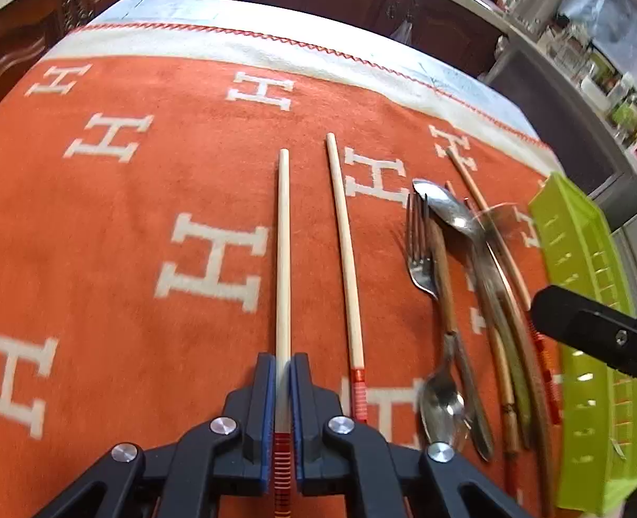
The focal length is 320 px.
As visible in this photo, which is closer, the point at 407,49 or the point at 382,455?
the point at 382,455

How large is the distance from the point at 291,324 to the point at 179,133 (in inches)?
5.21

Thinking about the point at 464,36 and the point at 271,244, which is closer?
the point at 271,244

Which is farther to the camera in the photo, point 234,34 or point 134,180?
point 234,34

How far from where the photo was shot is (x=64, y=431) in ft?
0.286

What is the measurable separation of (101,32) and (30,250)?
10.36 inches

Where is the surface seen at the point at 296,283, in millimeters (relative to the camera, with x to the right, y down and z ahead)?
(-10, 12, 154)

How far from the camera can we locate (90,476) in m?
0.047

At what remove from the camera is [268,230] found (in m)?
0.163

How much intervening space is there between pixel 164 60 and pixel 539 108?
37.23 inches

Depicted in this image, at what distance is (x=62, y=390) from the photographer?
0.095 meters

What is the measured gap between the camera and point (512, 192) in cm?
27.4

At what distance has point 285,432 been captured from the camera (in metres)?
0.109

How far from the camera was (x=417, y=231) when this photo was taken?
0.196m

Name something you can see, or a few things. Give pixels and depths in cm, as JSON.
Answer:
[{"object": "fork", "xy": [418, 255], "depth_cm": 18.7}, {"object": "large steel spoon", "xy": [444, 206], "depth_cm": 20.3}, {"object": "orange blanket", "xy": [81, 270], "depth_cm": 12.0}]

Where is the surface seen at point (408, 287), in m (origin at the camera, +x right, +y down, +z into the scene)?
(0.050, 0.015, 0.176)

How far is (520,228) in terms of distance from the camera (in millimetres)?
250

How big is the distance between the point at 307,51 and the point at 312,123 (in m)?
0.124
